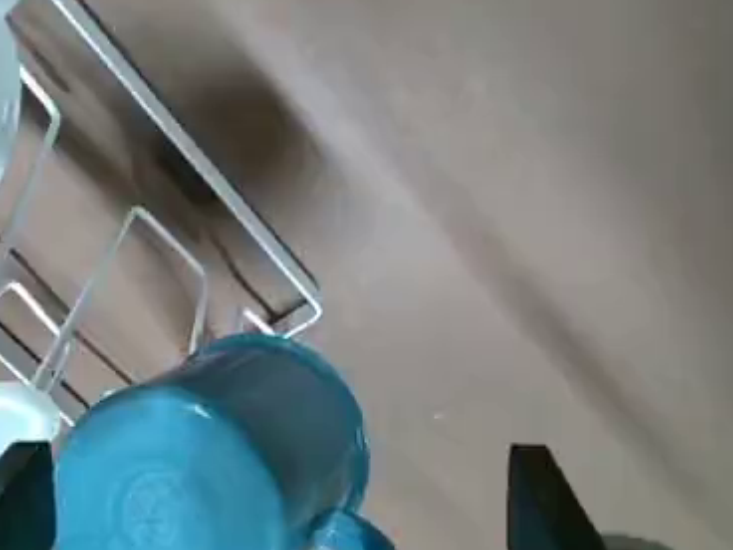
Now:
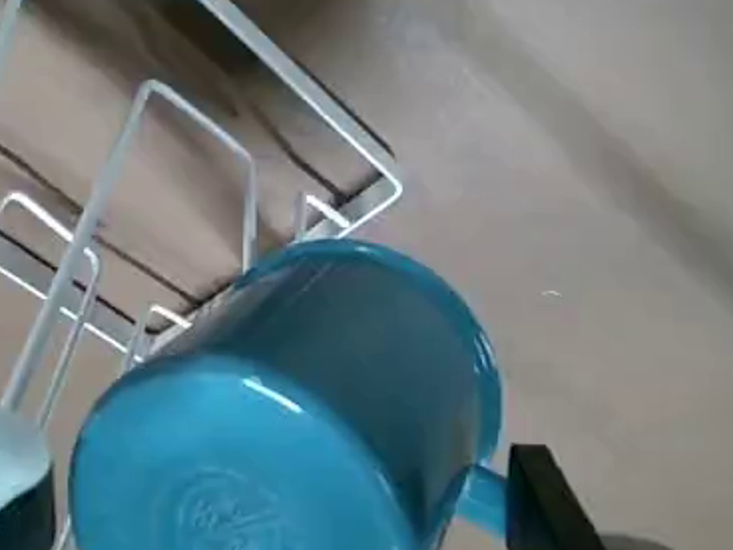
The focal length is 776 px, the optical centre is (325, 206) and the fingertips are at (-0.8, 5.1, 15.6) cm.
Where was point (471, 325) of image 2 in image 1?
[357, 417]
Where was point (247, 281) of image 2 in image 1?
[196, 356]
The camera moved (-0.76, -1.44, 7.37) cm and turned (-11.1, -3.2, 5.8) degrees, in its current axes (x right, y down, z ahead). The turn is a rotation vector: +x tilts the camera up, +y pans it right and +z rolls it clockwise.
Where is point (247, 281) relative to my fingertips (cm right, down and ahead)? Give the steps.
Same point in image 1: (196, 356)
Lens distortion: small
Corrected for the turn = (196, 356) rotated by (11.1, 3.2, -5.8) degrees = (250, 213)
Parallax in y = 213 - 281 = -68 px
Pixels from centre = 213 - 206 = 7 px
Depth = (focal length * move down - pixels from centre * move ahead) / parallax = (776 * (-1.44) - 7 * 7.37) / (-68) = (-1117.44 - 51.59) / (-68) = -1169.03 / (-68) = 17.2 cm
Right of the camera = (x - centre x) * depth / focal length = (247 - 325) * 17.2 / 776 = -1.7 cm
Down from the camera = (y - centre y) * depth / focal length = (281 - 206) * 17.2 / 776 = 1.7 cm
Offset = (right, down, depth) - fingertips = (-1.7, 1.7, 17.2) - (-0.8, 5.1, 15.6) = (-0.9, -3.4, 1.6) cm
Between the fingers? no
